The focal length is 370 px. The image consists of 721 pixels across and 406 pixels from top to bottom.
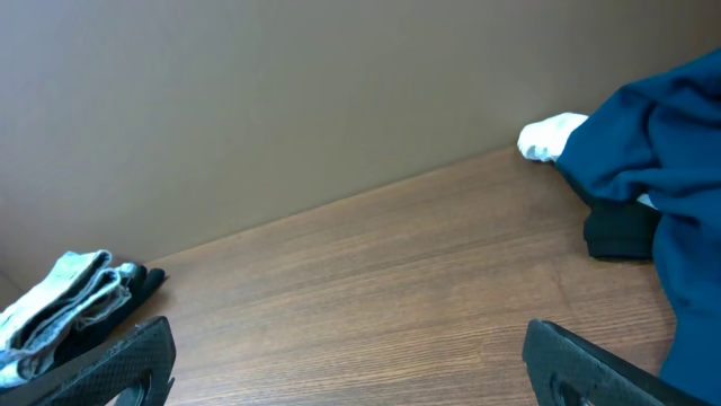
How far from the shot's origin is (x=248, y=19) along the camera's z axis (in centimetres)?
52.8

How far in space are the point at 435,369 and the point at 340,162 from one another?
40.1cm

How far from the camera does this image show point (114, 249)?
782 mm

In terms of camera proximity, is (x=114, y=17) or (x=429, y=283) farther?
(x=114, y=17)

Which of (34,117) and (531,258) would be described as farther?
(34,117)

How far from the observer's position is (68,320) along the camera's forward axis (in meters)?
0.494

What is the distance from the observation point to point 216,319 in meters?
0.480

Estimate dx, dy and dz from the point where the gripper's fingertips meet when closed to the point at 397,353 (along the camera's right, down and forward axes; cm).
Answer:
(3.5, 9.8, 22.5)

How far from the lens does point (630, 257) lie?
1.005 feet

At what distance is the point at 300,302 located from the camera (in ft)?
1.444

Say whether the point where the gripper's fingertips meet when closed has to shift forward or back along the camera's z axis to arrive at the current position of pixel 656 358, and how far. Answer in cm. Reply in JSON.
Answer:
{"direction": "forward", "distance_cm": 14.1}

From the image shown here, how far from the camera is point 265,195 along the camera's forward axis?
676 millimetres

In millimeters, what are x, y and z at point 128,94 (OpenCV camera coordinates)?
(-379, -179, 602)

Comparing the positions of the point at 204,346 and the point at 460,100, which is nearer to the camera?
the point at 204,346

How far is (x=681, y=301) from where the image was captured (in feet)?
0.812

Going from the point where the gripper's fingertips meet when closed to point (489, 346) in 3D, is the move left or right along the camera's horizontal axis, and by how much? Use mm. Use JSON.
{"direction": "right", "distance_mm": 106}

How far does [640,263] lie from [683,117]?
13.1cm

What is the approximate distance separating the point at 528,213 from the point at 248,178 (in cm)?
46.6

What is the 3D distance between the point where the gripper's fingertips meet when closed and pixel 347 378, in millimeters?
253

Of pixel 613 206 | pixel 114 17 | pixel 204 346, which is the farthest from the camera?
pixel 114 17

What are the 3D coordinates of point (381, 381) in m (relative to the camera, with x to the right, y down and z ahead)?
(0.020, 0.149, 0.302)

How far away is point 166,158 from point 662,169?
2.290ft

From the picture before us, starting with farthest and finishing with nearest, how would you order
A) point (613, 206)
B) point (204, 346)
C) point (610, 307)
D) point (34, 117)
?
point (34, 117), point (204, 346), point (613, 206), point (610, 307)

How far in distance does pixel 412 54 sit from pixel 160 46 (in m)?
0.386

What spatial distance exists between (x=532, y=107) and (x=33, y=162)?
897 millimetres

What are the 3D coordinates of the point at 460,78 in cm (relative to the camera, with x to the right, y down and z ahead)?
(15.3, -18.3, 54.1)

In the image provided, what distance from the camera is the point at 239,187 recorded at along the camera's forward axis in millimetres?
673
